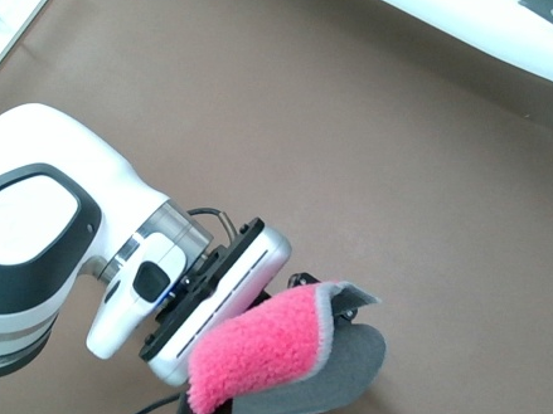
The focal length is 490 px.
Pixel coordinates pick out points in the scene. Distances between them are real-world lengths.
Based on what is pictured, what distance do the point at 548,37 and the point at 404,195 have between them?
10.21 inches

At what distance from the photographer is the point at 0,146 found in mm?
311

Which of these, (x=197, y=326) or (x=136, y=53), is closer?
(x=197, y=326)

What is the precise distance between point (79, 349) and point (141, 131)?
1.041ft

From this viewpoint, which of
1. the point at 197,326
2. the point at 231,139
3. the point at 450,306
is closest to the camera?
the point at 197,326

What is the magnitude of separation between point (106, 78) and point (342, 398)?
66.3cm

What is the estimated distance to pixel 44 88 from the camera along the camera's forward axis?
78.0 cm

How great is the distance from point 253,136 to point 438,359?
0.357 m

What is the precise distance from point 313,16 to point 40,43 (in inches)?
18.16

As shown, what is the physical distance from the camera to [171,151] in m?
0.682

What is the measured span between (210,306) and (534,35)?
54.2 centimetres

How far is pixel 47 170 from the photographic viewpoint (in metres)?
0.297

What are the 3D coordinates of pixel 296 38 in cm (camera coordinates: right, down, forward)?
(2.7, -23.4, 70.1)

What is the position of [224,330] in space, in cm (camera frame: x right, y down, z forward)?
(-1.7, 4.1, 15.9)

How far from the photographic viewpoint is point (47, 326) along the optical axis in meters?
0.314

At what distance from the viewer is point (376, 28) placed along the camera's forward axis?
67.8 cm

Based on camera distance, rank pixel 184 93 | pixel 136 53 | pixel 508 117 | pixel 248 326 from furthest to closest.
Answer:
pixel 136 53, pixel 184 93, pixel 508 117, pixel 248 326

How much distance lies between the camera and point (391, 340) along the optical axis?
53.4cm

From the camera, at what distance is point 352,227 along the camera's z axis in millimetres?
589

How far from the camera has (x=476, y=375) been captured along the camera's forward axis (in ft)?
1.656

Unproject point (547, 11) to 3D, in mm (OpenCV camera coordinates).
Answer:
(321, -231, 621)

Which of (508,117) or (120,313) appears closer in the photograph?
(120,313)

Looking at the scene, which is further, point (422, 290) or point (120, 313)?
point (422, 290)
